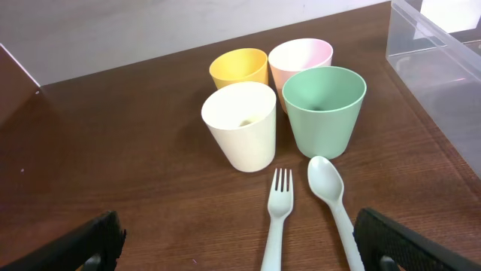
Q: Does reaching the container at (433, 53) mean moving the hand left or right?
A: right
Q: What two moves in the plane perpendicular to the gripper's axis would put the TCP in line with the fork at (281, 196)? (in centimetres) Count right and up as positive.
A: +4.2, -9.5
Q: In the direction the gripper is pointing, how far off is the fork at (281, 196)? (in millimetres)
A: 130
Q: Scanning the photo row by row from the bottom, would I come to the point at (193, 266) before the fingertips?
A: yes
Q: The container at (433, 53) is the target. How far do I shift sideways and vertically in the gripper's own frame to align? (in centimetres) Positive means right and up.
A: +20.3, +3.9
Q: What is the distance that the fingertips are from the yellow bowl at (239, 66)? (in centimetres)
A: 28.5
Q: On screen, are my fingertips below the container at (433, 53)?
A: yes
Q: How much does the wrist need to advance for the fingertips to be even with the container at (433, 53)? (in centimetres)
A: 19.8
